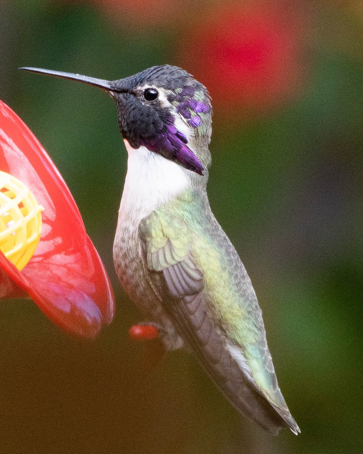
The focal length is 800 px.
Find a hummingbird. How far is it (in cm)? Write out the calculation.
Position in the image: (187, 241)
Edge pixels: (133, 75), (272, 432)
Span in the image = sqrt((272 - 133)^2 + (432 - 75)^2) = 383 px
Physical span: about 6.6 cm
Depth = focal length * physical span / span in the image = 800 * 6.6 / 383 = 13.8 cm
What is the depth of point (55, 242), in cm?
13.5
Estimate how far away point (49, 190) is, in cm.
13.7
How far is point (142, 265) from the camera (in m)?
0.14
